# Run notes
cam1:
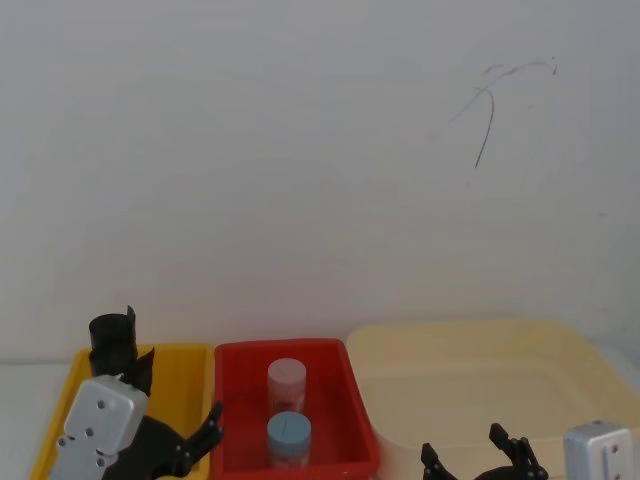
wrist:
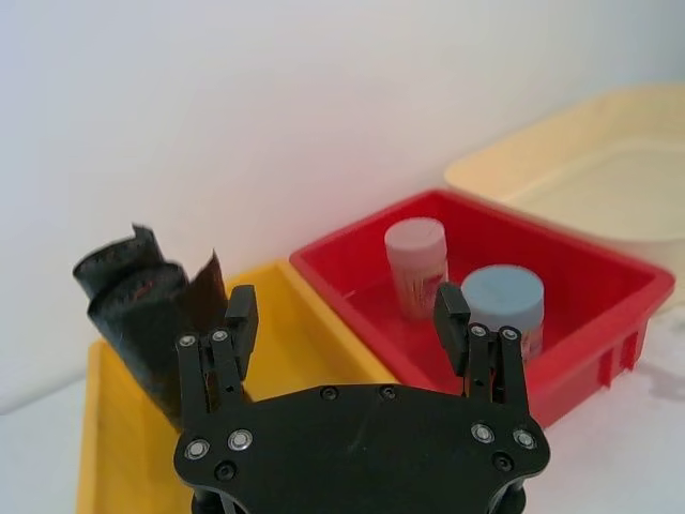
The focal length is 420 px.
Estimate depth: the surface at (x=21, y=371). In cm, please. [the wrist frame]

Approximately 41.3cm

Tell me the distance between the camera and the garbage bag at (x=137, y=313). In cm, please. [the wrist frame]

Approximately 18.9cm

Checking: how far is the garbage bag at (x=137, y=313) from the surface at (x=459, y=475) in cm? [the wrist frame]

Approximately 15.5cm

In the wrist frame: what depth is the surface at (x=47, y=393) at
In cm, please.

Approximately 42.9cm

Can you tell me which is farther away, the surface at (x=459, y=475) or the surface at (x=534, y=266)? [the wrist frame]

The surface at (x=534, y=266)

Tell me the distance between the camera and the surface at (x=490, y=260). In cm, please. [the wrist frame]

Approximately 39.7cm

